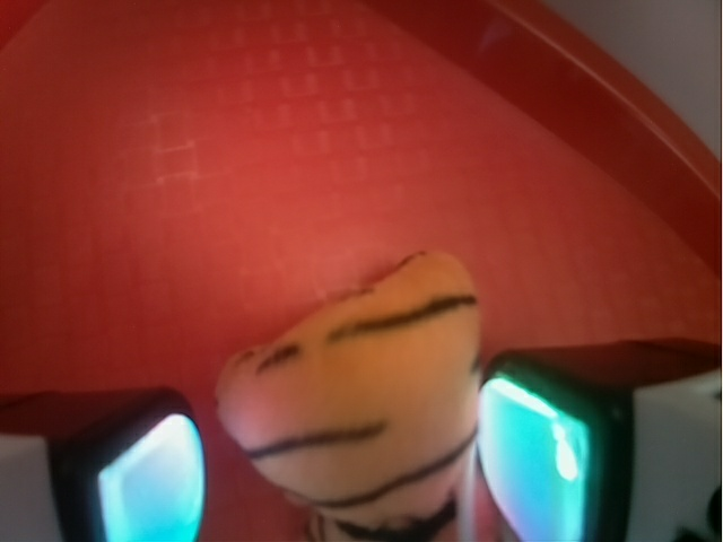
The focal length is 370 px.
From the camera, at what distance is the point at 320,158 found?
97 millimetres

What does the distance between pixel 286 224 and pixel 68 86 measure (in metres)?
0.07

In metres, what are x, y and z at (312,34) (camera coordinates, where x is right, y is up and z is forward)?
(-0.009, 0.067, 0.100)

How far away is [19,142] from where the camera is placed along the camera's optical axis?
0.09 m

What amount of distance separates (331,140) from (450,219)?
0.122 ft

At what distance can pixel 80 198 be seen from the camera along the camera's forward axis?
93 millimetres

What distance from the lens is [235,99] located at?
97mm

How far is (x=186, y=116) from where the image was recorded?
0.316 feet

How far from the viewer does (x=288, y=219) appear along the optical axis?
0.310 feet

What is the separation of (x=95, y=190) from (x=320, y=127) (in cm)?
6.1

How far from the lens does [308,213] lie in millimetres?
95

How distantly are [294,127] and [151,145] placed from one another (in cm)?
3.8

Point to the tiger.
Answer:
(362,384)

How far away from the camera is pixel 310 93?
0.10m

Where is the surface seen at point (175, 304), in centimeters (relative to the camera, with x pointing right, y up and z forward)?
(-4.1, -0.7, 9.0)
